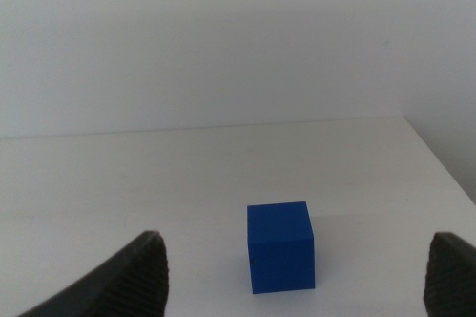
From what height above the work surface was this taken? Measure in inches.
Around 9 in.
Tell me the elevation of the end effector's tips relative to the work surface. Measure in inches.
Around 6 in.
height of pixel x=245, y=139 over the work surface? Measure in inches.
Around 0 in.
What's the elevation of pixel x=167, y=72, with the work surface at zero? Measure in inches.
Around 4 in.
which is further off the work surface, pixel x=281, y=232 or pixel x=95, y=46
Pixel x=95, y=46.
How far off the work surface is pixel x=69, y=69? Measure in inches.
Around 4 in.
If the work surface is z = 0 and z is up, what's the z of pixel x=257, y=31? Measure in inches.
Around 6 in.
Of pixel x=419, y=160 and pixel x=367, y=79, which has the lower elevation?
Pixel x=419, y=160.
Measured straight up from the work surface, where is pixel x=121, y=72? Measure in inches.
Around 4 in.
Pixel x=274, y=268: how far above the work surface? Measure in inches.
Around 1 in.
